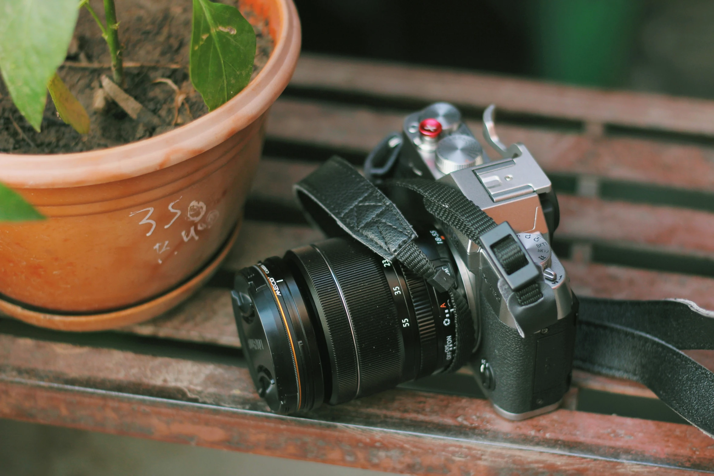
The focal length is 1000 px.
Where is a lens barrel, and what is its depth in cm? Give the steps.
Position in the image: (341, 324)
Opposite edges: (241, 335), (468, 317)
Span in the image = sqrt((468 - 241)^2 + (335 - 317)^2) = 228 px
Actual span: about 9.1 cm
Depth = focal length * actual span / span in the image = 1000 * 9.1 / 228 = 39.9 cm
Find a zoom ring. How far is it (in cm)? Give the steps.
Position in the image: (368, 313)
Opposite edges: (345, 240), (388, 387)
Span in the image = sqrt((388 - 345)^2 + (387 - 240)^2) = 153 px
Actual span: about 6.1 cm
Depth = focal length * actual span / span in the image = 1000 * 6.1 / 153 = 39.9 cm
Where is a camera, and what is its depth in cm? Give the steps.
Position in the image: (409, 314)
Opposite edges: (249, 362), (555, 228)
Span in the image = sqrt((555 - 249)^2 + (362 - 228)^2) = 334 px
Actual span: about 13.4 cm
Depth = focal length * actual span / span in the image = 1000 * 13.4 / 334 = 40.1 cm
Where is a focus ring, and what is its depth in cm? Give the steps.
Position in the image: (333, 325)
Opposite edges: (310, 246), (351, 399)
Span in the image = sqrt((351 - 310)^2 + (399 - 246)^2) = 158 px
Actual span: about 6.3 cm
Depth = focal length * actual span / span in the image = 1000 * 6.3 / 158 = 39.9 cm
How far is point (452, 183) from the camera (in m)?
0.398
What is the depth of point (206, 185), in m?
0.398
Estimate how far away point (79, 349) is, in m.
0.448
